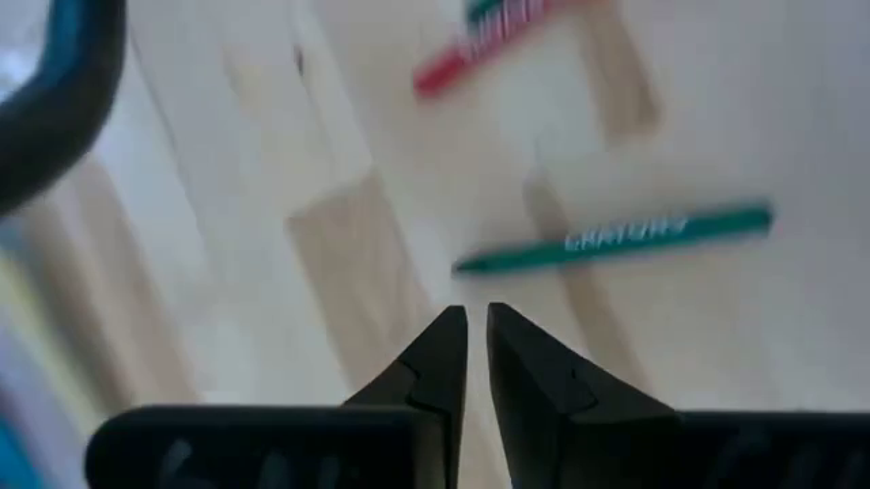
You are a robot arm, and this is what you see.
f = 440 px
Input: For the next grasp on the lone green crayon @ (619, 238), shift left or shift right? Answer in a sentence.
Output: The side of the gripper that the lone green crayon @ (619, 238) is on is the right.
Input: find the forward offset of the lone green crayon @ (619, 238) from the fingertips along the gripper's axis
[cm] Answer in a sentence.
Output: Only counting the approach direction, the lone green crayon @ (619, 238) is forward of the fingertip plane by 2.3 cm.
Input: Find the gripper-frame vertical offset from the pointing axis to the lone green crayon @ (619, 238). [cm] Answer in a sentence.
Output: Measured in the wrist cam image, the lone green crayon @ (619, 238)'s vertical distance from the end effector's aim line is 1.5 cm up.
